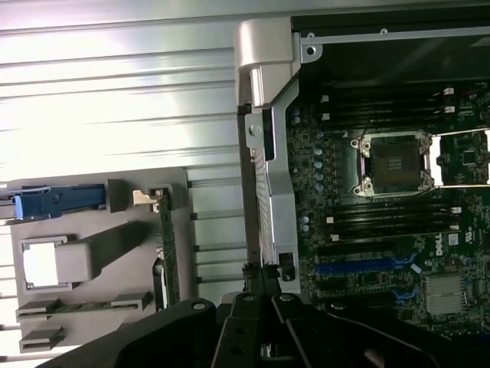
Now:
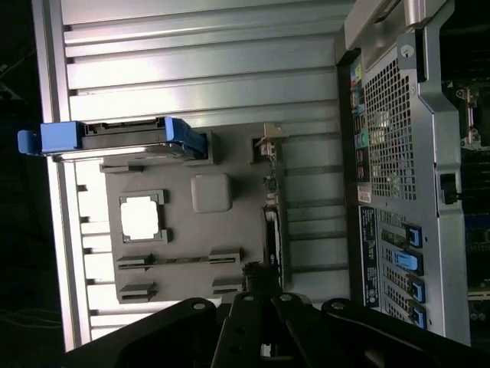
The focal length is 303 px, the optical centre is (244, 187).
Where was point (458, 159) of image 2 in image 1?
[296, 239]
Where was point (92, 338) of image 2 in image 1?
out of view
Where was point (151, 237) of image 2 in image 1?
[56, 283]
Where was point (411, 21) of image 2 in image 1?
[256, 103]
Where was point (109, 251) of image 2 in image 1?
[15, 296]
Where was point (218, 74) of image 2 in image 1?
[125, 120]
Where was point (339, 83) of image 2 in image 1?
[240, 132]
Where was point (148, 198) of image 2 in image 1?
[52, 244]
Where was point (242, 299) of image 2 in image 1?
on the gripper
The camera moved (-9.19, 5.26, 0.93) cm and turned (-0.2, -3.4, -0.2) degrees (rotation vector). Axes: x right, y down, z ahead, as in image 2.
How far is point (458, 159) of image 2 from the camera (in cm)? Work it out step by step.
Match in image 1: (296, 239)
Lens distortion: small
Corrected for the turn = (296, 239) rotated by (0.2, 3.4, 0.2) degrees = (315, 239)
Disparity in x = 315 − 458 = -143 px
Pixels from centre = 315 − 244 = 71 px
Depth = (focal length × move right − pixels from centre × move ahead) / disparity = (303 × (-9.19) − 71 × 0.93) / (-143) = (-2784.57 − 66.03) / (-143) = -2850.6 / (-143) = 19.9 cm
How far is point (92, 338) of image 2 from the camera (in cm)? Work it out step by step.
Match in image 1: out of view, so can't triangulate
Depth by eye ≈ 38.7 cm
